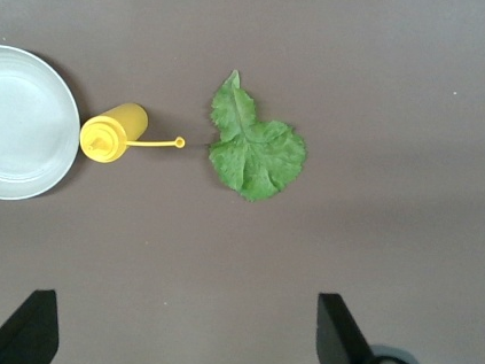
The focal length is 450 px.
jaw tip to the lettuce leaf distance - 0.422 m
